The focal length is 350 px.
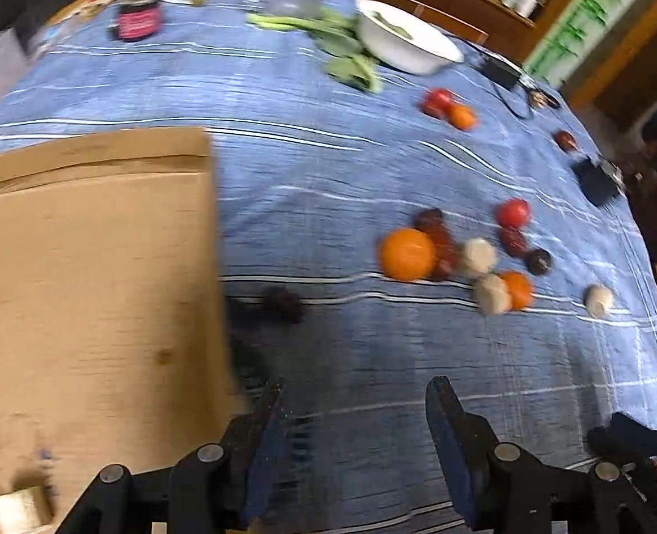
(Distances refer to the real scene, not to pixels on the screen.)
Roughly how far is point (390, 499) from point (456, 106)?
15.40 inches

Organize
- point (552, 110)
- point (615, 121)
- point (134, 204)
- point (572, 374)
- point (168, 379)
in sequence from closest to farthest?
1. point (168, 379)
2. point (134, 204)
3. point (572, 374)
4. point (552, 110)
5. point (615, 121)

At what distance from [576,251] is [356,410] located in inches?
12.49

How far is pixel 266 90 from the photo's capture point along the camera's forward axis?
0.300 meters

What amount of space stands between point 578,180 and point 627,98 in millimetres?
4583

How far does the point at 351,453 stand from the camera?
173 millimetres

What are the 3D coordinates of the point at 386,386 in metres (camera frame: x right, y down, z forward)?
(0.035, 0.072, 0.200)

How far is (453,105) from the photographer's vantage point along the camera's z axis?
35.7cm

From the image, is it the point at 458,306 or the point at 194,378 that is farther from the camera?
the point at 458,306

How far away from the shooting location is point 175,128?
205 mm

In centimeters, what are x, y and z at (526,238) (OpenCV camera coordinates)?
(19.7, -3.2, 30.9)

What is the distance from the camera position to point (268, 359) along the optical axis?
7.54 inches

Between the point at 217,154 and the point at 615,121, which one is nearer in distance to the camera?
the point at 217,154

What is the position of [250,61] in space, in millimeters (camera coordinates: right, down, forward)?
(-89, -224, 326)

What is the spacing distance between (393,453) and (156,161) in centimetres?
24.8

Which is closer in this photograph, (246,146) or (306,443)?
(306,443)

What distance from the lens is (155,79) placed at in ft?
0.862

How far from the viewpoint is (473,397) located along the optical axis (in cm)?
21.1

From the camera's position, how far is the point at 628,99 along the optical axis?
9.132ft

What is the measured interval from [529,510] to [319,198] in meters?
0.235

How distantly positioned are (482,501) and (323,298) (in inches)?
6.64

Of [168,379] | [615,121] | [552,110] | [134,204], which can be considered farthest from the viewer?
[615,121]

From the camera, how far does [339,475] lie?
0.165 m
